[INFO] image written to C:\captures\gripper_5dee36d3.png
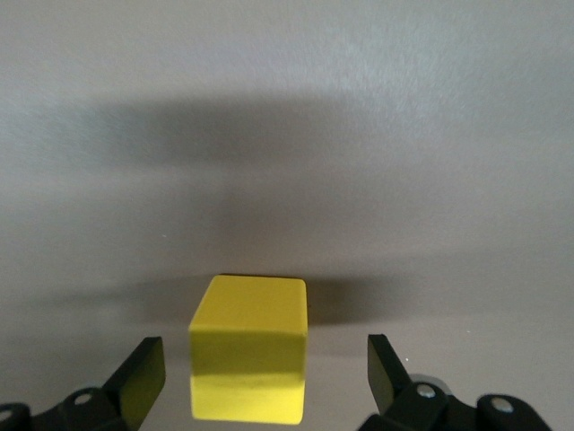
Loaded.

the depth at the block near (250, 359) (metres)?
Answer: 0.149
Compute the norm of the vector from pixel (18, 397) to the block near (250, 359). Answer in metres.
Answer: 0.178
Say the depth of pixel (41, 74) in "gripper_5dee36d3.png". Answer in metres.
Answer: 0.165
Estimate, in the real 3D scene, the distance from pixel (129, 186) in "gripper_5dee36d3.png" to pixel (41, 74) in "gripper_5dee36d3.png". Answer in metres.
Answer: 0.065
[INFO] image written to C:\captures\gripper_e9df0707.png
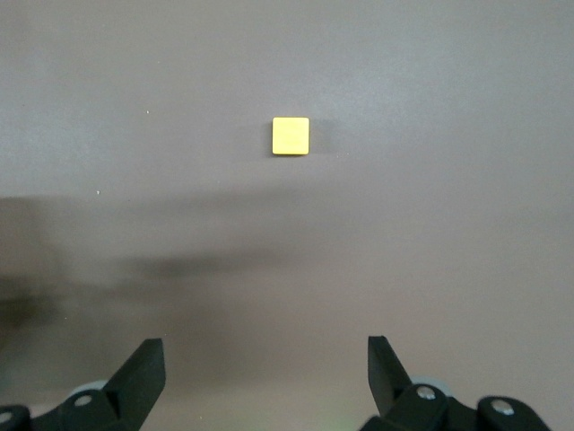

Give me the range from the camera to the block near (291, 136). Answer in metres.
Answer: 0.483
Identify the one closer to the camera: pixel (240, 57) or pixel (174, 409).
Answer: pixel (240, 57)
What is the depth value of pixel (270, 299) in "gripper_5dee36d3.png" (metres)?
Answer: 0.168
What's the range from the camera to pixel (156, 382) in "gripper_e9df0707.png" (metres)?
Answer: 0.143
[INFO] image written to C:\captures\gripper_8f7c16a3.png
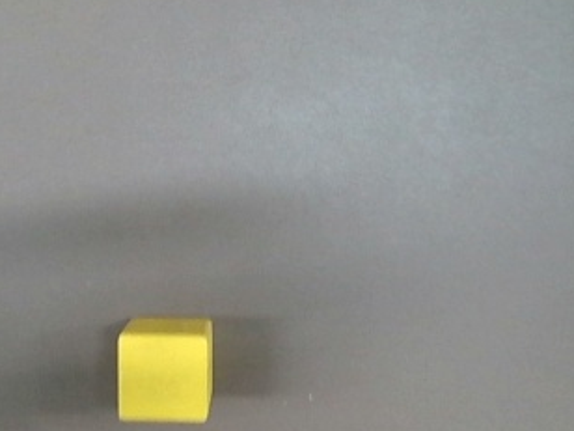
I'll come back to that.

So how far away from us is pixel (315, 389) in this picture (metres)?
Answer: 0.442
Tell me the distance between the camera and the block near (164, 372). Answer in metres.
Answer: 0.388
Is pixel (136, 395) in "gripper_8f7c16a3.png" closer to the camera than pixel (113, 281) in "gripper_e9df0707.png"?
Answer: Yes
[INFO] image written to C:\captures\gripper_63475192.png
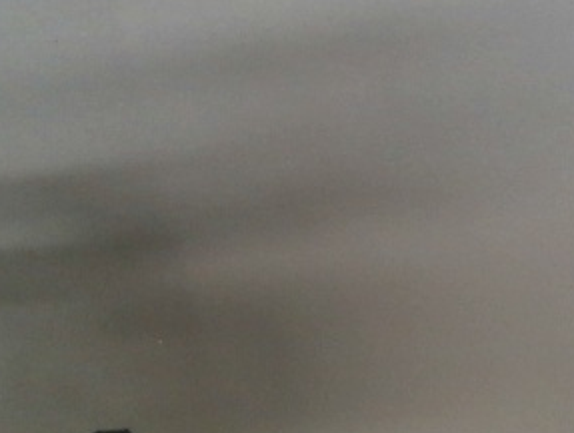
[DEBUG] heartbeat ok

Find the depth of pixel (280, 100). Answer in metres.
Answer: 0.548
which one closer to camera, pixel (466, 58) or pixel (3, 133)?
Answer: pixel (466, 58)
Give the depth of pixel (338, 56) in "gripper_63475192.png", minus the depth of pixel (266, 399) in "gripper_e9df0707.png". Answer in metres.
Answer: -0.097
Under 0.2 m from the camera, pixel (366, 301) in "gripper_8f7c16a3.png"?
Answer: No
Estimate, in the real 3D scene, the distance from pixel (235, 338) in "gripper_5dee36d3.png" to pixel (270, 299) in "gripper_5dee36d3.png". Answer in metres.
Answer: 0.028
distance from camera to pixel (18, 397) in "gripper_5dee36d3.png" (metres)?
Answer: 0.219
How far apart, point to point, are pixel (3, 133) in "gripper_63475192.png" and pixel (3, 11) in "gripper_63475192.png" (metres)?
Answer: 0.089
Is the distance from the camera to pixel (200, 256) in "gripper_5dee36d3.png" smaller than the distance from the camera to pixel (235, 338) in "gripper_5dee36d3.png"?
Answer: No
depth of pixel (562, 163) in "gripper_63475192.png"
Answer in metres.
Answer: 0.526
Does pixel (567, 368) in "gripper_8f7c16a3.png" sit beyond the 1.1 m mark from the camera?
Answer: No
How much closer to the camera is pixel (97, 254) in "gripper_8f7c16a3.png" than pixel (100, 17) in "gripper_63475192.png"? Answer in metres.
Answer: 0.121
